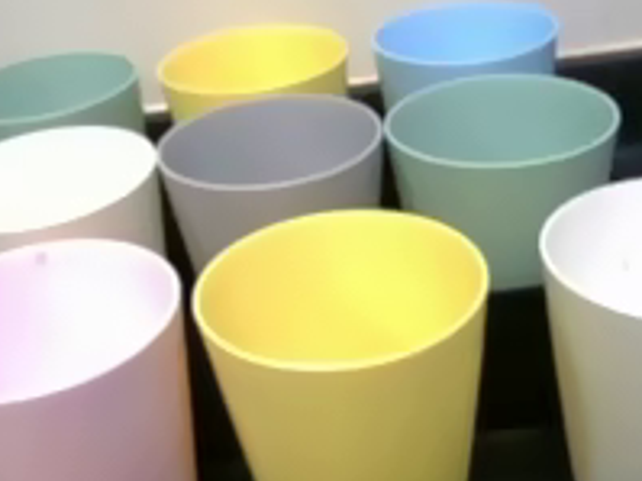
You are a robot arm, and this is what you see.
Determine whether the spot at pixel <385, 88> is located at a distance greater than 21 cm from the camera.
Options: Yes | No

Yes

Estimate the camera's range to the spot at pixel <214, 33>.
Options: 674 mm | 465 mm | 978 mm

465 mm

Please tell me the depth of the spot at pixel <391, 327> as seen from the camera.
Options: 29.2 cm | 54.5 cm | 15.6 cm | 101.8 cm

29.2 cm

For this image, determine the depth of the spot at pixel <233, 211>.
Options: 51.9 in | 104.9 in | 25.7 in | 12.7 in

12.7 in

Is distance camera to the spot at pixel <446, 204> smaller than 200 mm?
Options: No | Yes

No

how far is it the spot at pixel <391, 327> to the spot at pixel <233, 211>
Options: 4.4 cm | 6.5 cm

6.5 cm

